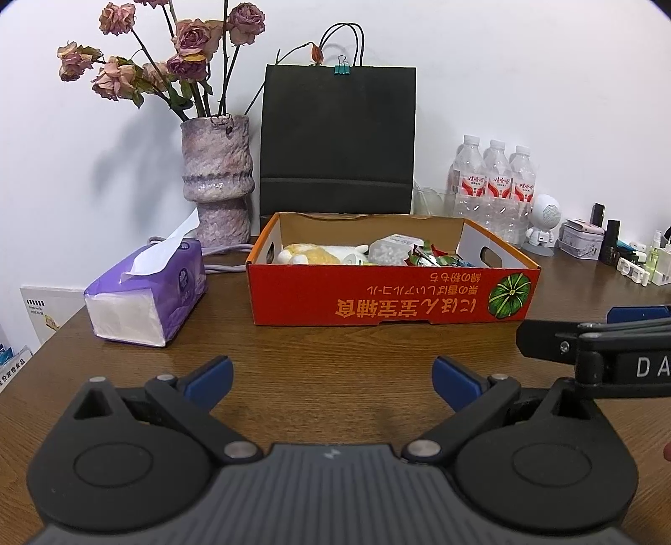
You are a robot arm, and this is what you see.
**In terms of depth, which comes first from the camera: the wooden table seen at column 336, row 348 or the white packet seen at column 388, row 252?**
In this photo, of the wooden table seen at column 336, row 348 and the white packet seen at column 388, row 252, the one closer to the camera is the wooden table.

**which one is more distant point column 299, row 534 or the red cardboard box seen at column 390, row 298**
Checking point column 299, row 534 against the red cardboard box seen at column 390, row 298, the farther from the camera turns out to be the red cardboard box seen at column 390, row 298.

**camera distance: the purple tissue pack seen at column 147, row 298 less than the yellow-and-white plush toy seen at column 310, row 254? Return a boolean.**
True

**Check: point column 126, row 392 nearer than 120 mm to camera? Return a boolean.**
True

